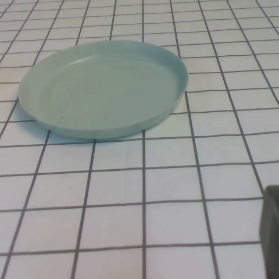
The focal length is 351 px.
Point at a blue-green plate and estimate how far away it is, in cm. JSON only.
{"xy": [102, 87], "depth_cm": 43.0}
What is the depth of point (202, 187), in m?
0.311
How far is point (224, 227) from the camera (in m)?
0.280
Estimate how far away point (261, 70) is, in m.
0.457
